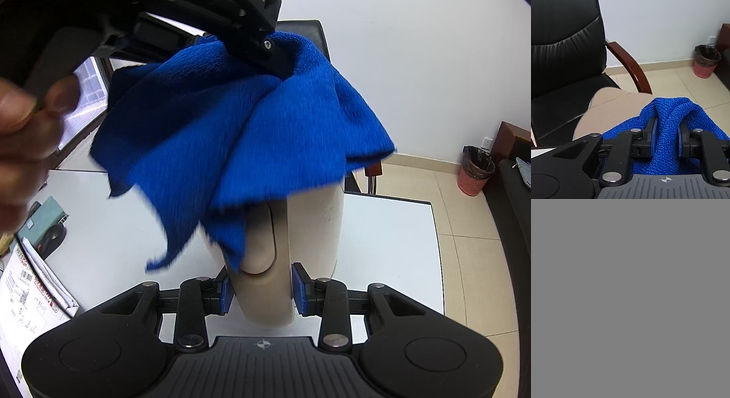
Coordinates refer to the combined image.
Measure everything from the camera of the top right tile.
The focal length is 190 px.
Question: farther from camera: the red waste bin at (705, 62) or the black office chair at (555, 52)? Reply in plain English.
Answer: The red waste bin, by depth.

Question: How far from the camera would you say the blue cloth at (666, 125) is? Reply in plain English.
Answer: I'd say 12 cm.

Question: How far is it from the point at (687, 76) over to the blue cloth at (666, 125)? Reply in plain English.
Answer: 178 cm or so.

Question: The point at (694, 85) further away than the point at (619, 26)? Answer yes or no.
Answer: yes

